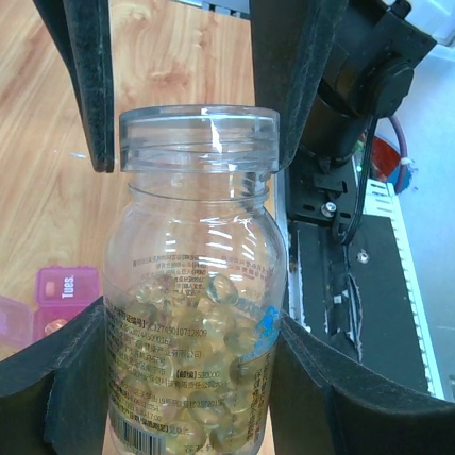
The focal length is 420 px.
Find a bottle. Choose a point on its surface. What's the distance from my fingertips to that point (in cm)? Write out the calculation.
Where the fingertips would meet: pixel (191, 310), depth ~ 14.9 cm
Bottle: pixel (195, 263), depth ~ 9.5 cm
Ahead = object depth - fingertip depth = 9.5 - 14.9 = -5.4 cm
Right of the fingertips ~ 0.1 cm
Down from the fingertips ~ -1.8 cm
Total distance = sqrt(ahead**2 + right**2 + down**2) = sqrt((-5.4)**2 + 0.1**2 + (-1.8)**2) = 5.7 cm
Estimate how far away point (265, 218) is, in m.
0.10
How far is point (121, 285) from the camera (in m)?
0.10
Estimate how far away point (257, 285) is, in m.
0.10
